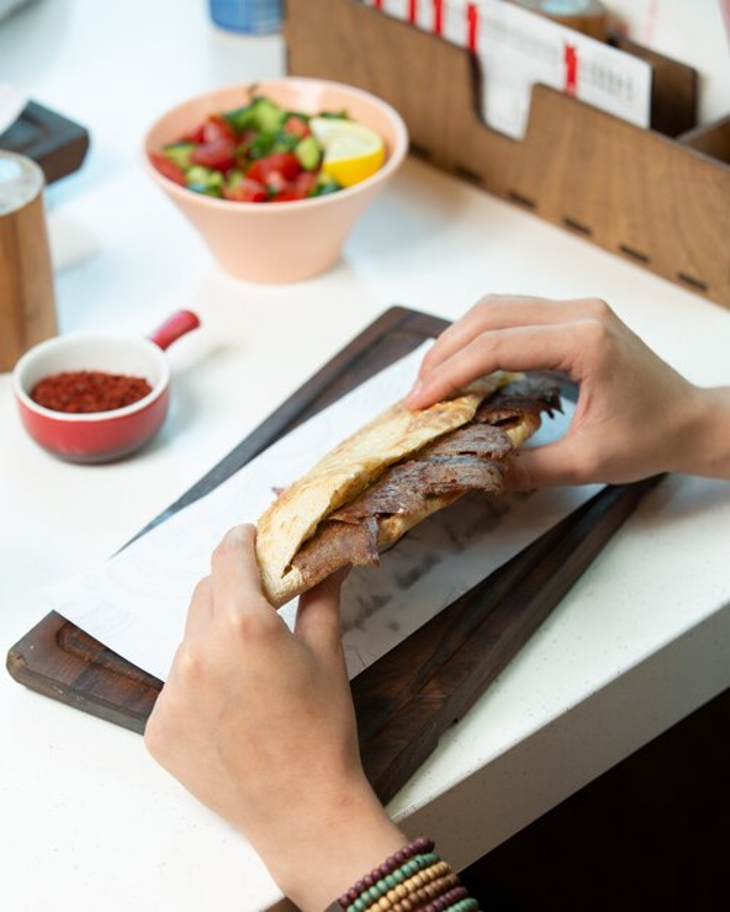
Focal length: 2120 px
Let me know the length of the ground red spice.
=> 70 millimeters
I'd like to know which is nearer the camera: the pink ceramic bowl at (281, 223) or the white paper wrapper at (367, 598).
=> the white paper wrapper
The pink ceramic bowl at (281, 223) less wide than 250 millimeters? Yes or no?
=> yes
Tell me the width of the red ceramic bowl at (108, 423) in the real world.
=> 77 millimeters
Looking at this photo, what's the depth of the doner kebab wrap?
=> 1080 millimeters
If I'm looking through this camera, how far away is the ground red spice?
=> 1243 millimeters
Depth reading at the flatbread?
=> 1068 millimeters
